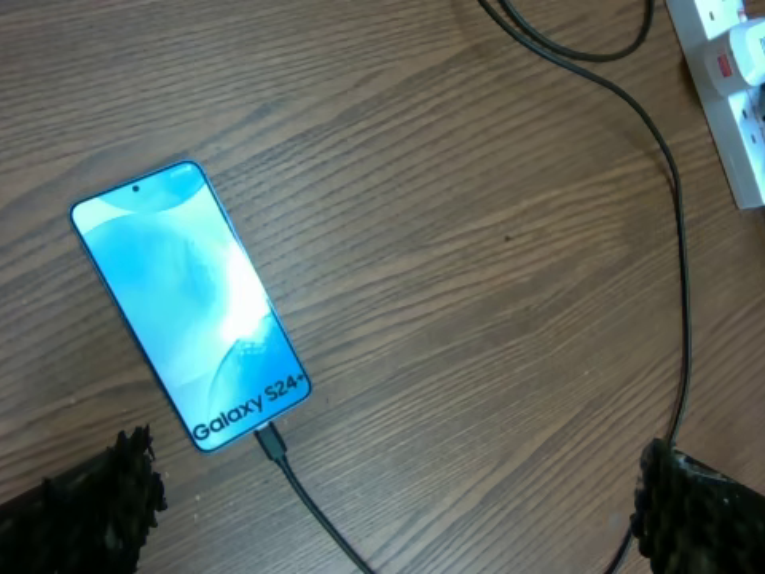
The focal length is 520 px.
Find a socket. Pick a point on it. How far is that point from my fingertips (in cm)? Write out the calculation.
Where the fingertips would meet: at (394, 471), depth ≈ 9.5 cm
Socket: at (746, 128), depth ≈ 43.6 cm
Ahead = object depth - fingertip depth = 43.6 - 9.5 = 34.1 cm
Right of the fingertips ≈ 29.6 cm
Down from the fingertips ≈ -17.0 cm
Straight-line distance = √(ahead² + right² + down²) = √(34.1² + 29.6² + (-17.0)²) = 48.2 cm
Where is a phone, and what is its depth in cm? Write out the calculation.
Pixel: (152, 225)
Opposite edges: (129, 182), (260, 422)
Apparent size = √((260 - 129)² + (422 - 182)²) = 273 px
Actual size ≈ 15.5 cm
Distance = focal length · actual size / apparent size = 520 · 15.5 / 273 = 29.5 cm
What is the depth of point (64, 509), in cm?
7.4
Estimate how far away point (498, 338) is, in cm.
37.4
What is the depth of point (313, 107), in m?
0.332
